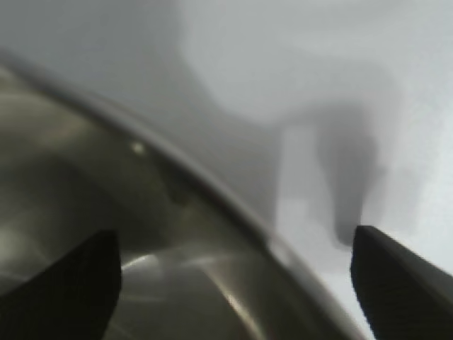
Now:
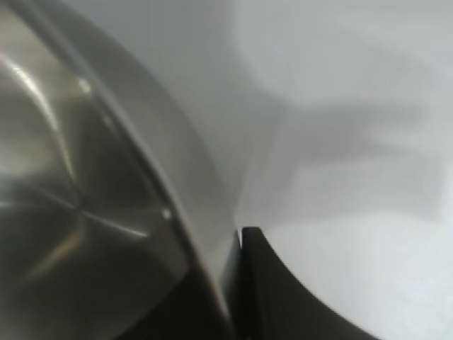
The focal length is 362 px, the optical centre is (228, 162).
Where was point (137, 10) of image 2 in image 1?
out of view
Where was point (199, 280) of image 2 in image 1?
on the gripper
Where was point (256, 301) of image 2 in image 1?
on the gripper
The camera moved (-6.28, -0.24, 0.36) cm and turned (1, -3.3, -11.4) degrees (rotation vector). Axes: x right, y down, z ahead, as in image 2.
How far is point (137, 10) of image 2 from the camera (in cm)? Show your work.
Same point in image 1: out of view, so can't triangulate
Depth by eye: about 16.3 cm
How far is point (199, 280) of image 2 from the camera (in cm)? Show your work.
Same point in image 1: it moves with the camera, so can't triangulate
Depth by eye: about 8.7 cm
